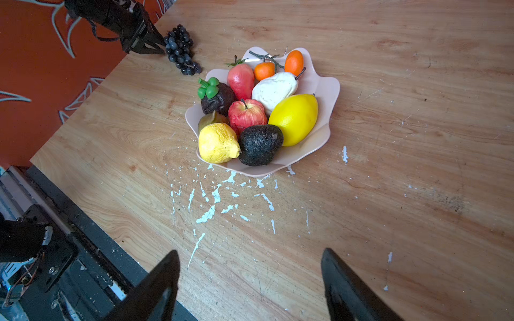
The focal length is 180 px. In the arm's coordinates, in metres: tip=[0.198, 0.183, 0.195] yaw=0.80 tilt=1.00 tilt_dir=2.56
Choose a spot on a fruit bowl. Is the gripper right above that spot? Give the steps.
Fruit bowl: pixel (329, 91)
Where the gripper would land: (286, 258)
Offset right in the picture ≈ 0.096 m
Offset up in the picture ≈ 0.215 m
Picture right, in the arm's axes = (cos(yaw), sin(yaw)) = (cos(0.80), sin(0.80)) = (0.697, 0.717)
Picture up, in the arm's axes = (-sin(yaw), cos(yaw)) = (-0.717, 0.697)
Move = offset right * picture right + offset up * picture up = 0.096 * (0.697, 0.717) + 0.215 * (-0.717, 0.697) = (-0.087, 0.219) m
Goal = tip + move = (0.198, 0.183) + (-0.087, 0.219) = (0.111, 0.402) m
Length of the move = sqrt((-0.087)^2 + 0.219^2) = 0.236 m
Lined up (within 0.02 m)? 0.236 >= 0.02, so no
